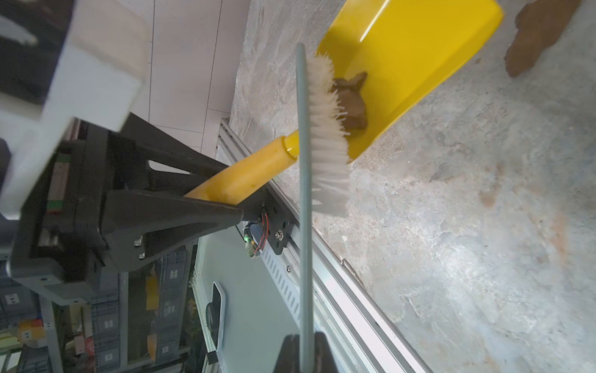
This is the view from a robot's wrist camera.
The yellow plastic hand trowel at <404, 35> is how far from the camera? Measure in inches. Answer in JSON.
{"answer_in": 4.8}

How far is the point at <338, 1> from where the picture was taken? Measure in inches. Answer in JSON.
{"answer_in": 12.7}

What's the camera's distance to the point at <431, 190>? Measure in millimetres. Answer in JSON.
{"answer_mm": 217}

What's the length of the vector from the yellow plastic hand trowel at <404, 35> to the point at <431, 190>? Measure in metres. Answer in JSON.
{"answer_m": 0.135}

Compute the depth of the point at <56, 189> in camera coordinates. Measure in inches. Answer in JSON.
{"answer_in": 5.2}

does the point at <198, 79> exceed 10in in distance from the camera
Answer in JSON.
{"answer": true}

